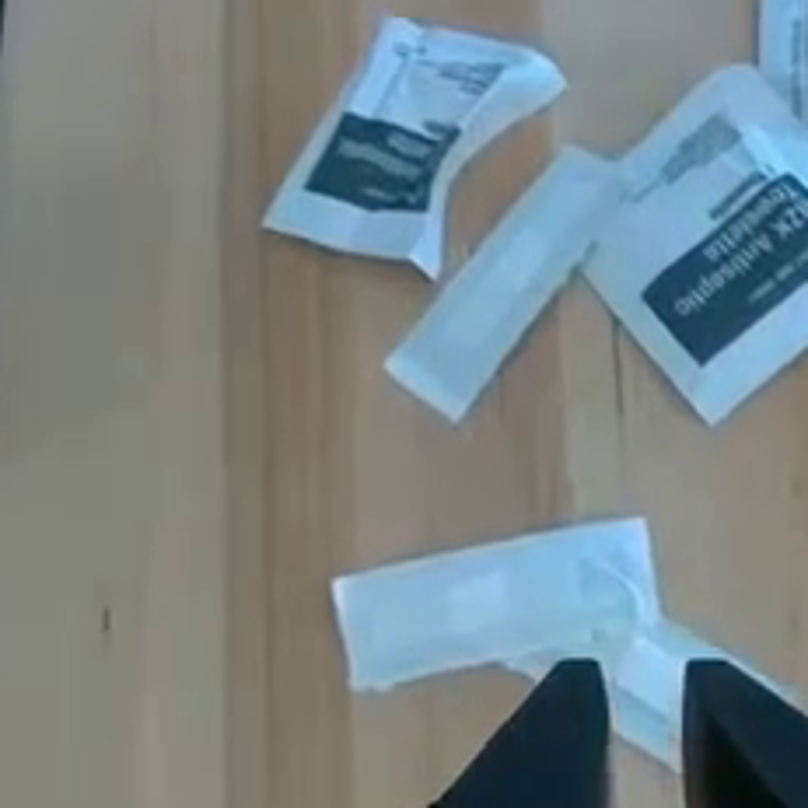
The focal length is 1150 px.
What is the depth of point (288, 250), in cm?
24.6
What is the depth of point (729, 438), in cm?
21.0
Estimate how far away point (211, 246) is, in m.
0.251
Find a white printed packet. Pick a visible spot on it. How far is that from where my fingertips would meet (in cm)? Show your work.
Where the fingertips would meet: pixel (669, 722), depth ≈ 10.9 cm
White printed packet: pixel (442, 85), depth ≈ 24.5 cm
Ahead = object depth - fingertip depth = 24.5 - 10.9 = 13.6 cm
Right of the fingertips ≈ -3.6 cm
Down from the fingertips ≈ -11.4 cm
Total distance = sqrt(ahead^2 + right^2 + down^2) = sqrt(13.6^2 + (-3.6)^2 + (-11.4)^2) = 18.1 cm
